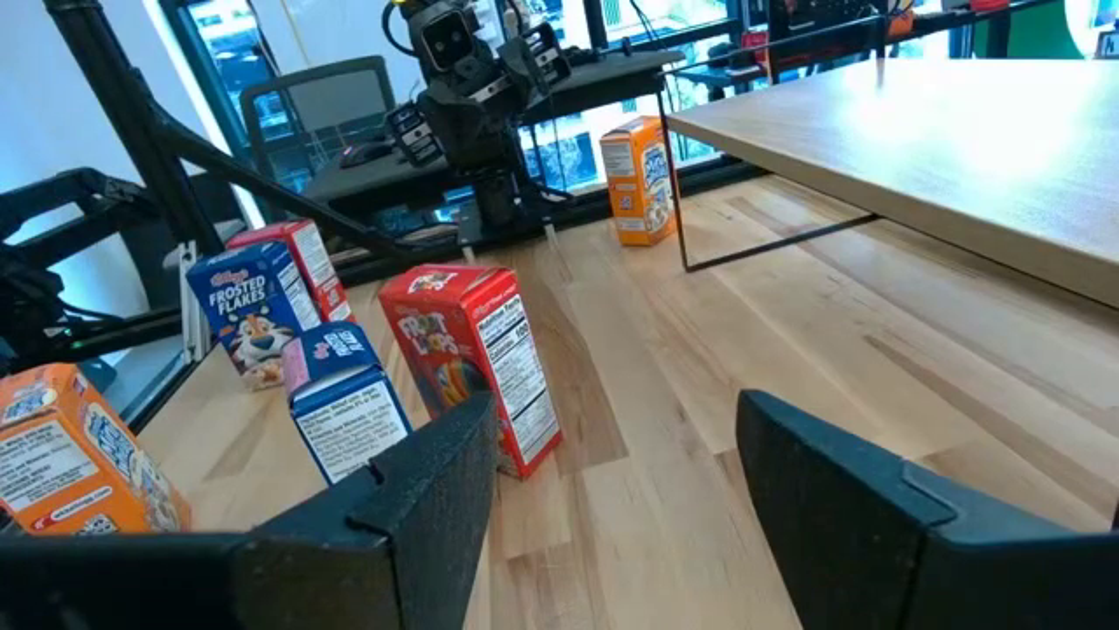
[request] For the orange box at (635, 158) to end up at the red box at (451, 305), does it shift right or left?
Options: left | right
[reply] left
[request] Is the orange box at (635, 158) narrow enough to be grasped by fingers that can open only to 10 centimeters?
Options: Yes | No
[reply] Yes
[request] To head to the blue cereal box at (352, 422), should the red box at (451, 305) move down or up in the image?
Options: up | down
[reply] down
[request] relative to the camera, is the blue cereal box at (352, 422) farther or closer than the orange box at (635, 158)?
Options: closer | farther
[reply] closer
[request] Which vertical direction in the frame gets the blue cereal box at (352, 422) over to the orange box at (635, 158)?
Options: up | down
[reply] up
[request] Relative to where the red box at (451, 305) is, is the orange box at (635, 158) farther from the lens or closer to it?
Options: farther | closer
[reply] farther
